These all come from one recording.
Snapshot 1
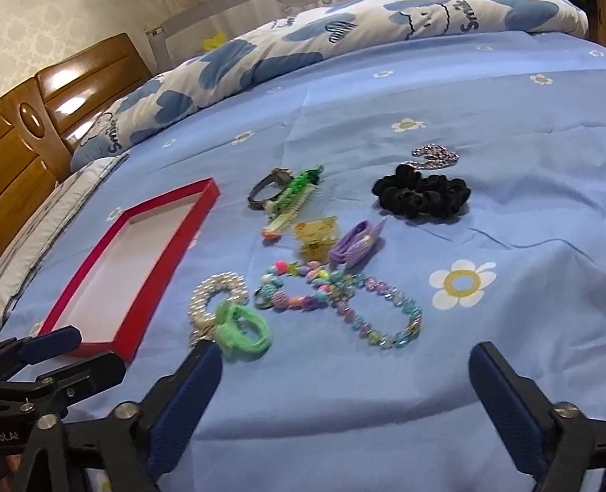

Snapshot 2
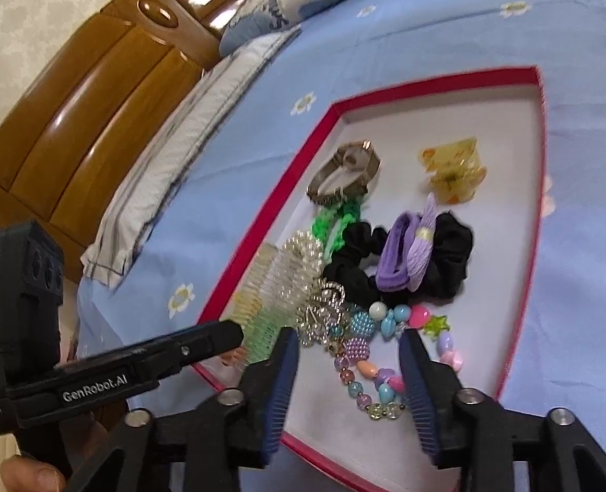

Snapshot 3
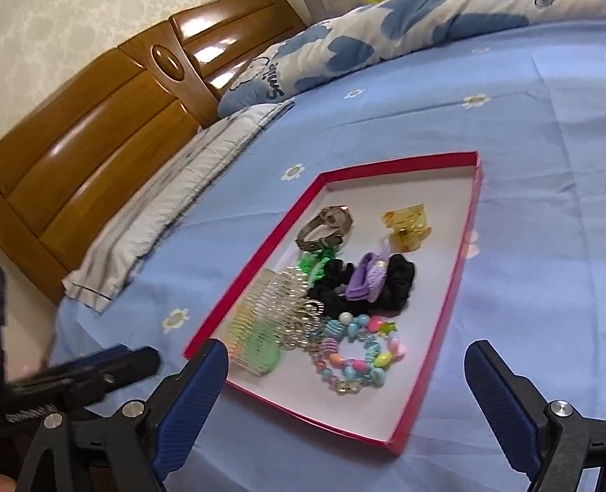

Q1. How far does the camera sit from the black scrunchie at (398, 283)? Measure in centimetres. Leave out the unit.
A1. 22.3

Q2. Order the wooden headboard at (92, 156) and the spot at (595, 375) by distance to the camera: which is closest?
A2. spot at (595, 375)

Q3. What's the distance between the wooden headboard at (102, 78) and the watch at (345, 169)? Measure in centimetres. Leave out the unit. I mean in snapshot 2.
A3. 97.9

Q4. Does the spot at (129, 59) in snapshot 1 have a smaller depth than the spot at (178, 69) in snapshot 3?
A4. no

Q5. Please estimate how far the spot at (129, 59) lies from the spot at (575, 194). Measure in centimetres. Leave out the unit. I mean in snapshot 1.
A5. 207.2

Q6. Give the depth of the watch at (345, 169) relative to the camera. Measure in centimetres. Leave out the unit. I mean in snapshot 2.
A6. 27.1

